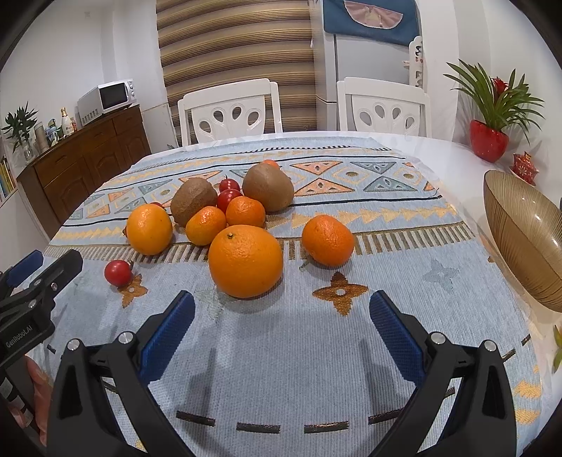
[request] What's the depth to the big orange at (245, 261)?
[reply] approximately 0.14 m
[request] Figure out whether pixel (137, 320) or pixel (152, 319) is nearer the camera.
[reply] pixel (152, 319)
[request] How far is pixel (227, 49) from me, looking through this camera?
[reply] approximately 1.23 m
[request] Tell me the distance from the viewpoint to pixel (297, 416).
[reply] approximately 0.09 m
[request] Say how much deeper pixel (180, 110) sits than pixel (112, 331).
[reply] approximately 0.49 m
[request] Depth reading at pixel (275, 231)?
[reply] approximately 0.23 m
